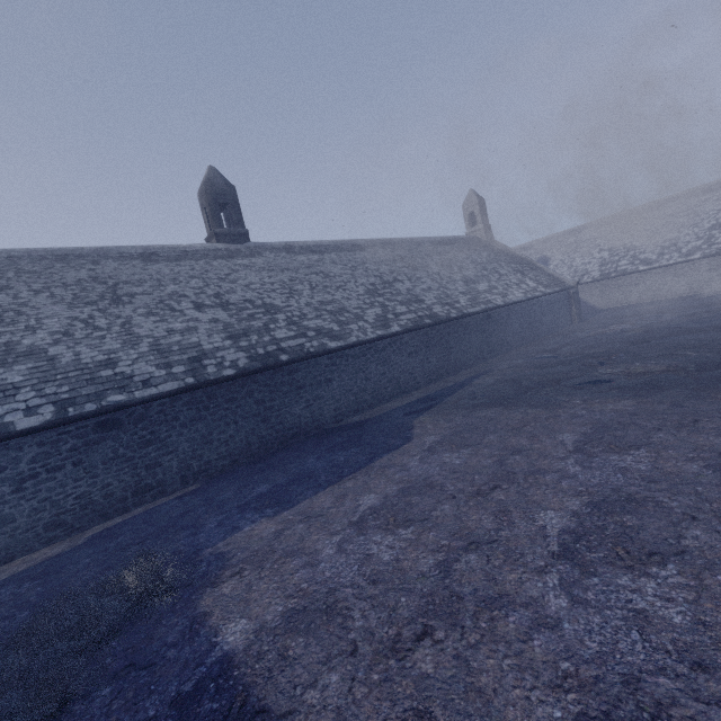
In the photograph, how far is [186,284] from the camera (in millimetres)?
14828

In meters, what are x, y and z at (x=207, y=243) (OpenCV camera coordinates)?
(-7.52, -5.75, 17.77)

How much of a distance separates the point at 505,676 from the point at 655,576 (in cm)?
215

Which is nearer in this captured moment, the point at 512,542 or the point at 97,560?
the point at 512,542

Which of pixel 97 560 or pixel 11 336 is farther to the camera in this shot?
pixel 11 336

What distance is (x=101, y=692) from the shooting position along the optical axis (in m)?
4.18

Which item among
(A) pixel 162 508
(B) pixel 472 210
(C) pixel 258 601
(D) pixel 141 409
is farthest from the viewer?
(B) pixel 472 210

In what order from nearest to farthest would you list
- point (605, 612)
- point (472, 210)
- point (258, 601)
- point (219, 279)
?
1. point (605, 612)
2. point (258, 601)
3. point (219, 279)
4. point (472, 210)

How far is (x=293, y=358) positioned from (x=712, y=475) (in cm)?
1082

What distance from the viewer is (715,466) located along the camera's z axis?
5801 millimetres

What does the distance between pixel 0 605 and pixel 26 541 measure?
232 centimetres

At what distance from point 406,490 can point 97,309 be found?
11.8 metres

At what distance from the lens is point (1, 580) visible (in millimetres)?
7453

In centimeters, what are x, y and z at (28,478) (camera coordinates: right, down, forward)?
(-784, 278, 852)

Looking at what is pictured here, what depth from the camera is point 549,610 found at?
12.9 ft

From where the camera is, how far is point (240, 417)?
11711mm

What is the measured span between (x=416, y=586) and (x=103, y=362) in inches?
412

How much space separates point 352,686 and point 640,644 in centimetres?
276

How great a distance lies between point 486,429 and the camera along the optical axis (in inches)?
384

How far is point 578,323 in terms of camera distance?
27703mm

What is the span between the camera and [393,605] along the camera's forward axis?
448 cm

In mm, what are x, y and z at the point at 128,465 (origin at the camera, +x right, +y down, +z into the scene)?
(-6266, 2851, 9758)
